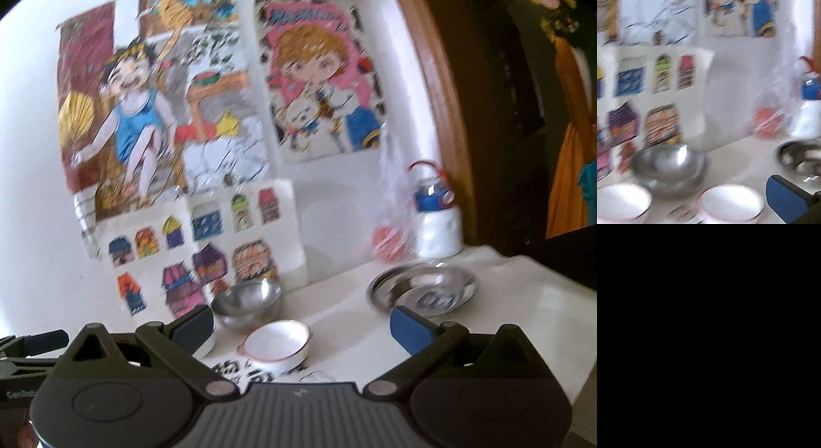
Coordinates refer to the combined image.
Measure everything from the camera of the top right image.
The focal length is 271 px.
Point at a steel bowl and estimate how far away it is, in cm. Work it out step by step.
Position in the image: (671, 166)
Endpoints: (632, 172), (707, 170)
Size in pixels = √((707 − 632)² + (172 − 170)²) = 75 px
Actual size ≈ 11.6 cm
Distance = focal length × actual size / size in pixels = 271 × 11.6 / 75 = 41.9 cm
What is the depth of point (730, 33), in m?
0.535
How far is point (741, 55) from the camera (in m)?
0.570
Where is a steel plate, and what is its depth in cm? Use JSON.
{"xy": [819, 160], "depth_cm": 47.7}
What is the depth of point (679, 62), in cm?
47.2
